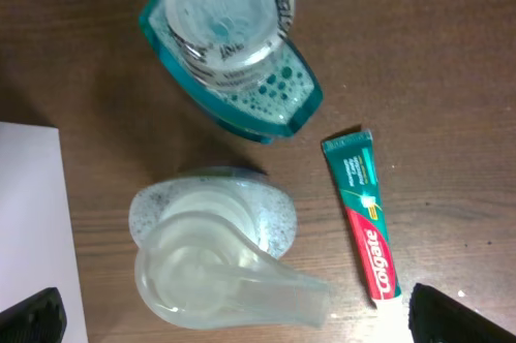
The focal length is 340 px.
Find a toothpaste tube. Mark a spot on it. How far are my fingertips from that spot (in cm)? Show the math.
Where the fingertips would meet: at (224, 308), depth ≈ 9.5 cm
Toothpaste tube: at (347, 150), depth ≈ 24.4 cm
Ahead = object depth − fingertip depth = 24.4 − 9.5 = 14.9 cm
Right of the fingertips ≈ 9.0 cm
Down from the fingertips ≈ -6.0 cm
Distance = √(ahead² + right² + down²) = √(14.9² + 9.0² + (-6.0)²) = 18.4 cm
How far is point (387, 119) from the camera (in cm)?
24.9
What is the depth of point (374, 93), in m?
0.25
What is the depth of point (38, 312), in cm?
8.2
